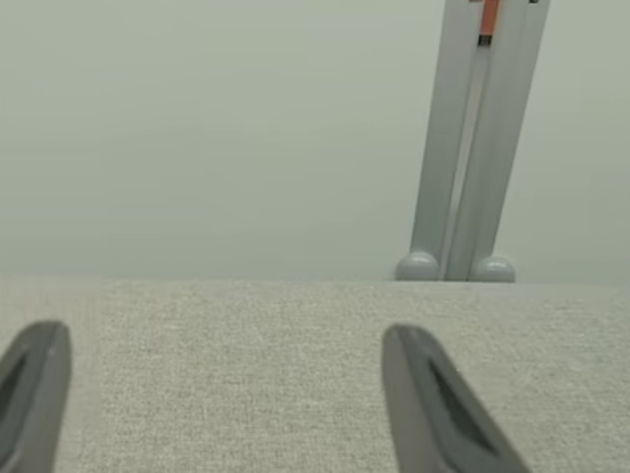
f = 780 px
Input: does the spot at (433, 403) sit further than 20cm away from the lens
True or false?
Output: false
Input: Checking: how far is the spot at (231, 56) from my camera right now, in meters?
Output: That's 0.662m.
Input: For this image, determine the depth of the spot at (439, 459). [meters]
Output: It's 0.085m away.
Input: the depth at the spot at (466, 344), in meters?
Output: About 0.371m from the camera.
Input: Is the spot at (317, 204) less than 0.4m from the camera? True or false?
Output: false
